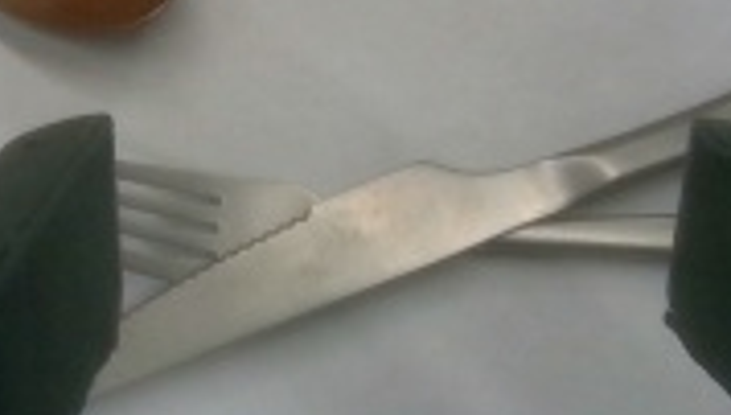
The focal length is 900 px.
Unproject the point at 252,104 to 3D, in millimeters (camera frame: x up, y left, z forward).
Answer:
(23, 25, 195)

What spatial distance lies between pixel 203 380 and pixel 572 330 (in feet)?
0.243

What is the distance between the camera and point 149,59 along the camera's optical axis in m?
0.197

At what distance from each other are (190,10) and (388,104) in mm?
51

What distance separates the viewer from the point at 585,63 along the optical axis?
0.201m

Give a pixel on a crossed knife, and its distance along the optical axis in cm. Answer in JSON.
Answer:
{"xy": [433, 215], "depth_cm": 18.2}

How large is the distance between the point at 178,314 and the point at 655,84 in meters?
0.114

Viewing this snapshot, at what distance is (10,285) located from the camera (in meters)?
0.069

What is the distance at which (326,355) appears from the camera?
181 millimetres

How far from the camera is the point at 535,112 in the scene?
19.7cm

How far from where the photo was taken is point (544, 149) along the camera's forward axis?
195mm

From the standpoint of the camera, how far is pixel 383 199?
18.2 cm

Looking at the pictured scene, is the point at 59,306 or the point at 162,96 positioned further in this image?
the point at 162,96

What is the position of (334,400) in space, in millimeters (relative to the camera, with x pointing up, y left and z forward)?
(-37, 6, 179)

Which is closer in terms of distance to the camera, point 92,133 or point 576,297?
point 92,133

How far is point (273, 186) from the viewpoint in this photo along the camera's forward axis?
18.7 centimetres

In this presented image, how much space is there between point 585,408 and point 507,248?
0.034 meters
